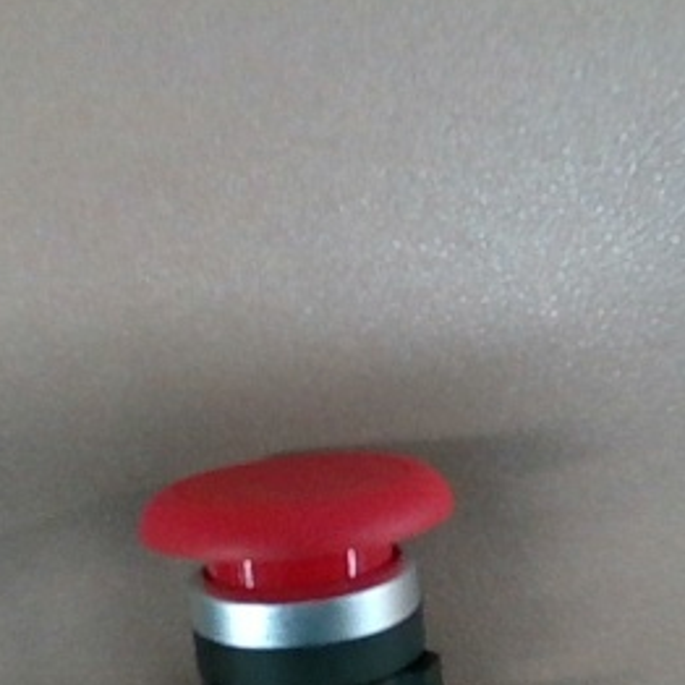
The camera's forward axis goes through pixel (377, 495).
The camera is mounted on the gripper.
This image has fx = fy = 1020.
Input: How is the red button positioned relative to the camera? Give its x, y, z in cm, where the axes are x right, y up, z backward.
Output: (-0.9, -0.3, -12.3)
